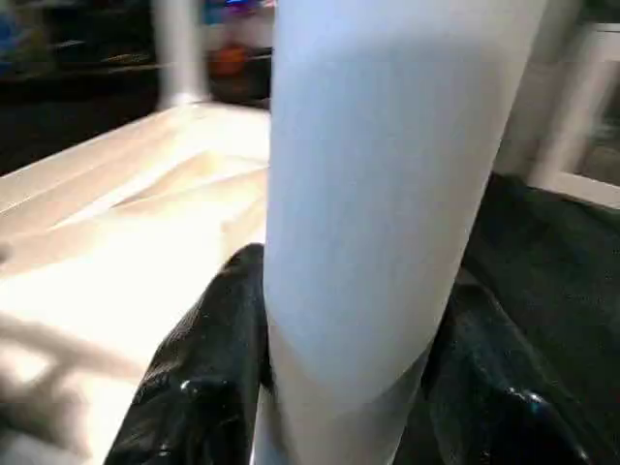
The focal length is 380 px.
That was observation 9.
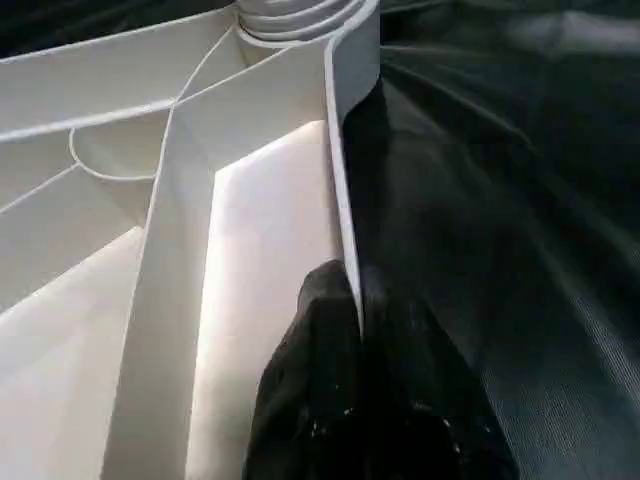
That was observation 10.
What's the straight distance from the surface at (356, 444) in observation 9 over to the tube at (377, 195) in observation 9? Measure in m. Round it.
0.06 m

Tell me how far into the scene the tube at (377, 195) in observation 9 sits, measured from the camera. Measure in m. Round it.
0.06 m

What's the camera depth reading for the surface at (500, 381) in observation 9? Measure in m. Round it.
0.06 m

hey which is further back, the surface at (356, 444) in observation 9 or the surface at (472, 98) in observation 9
The surface at (356, 444) in observation 9

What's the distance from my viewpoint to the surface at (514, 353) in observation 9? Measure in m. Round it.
0.07 m

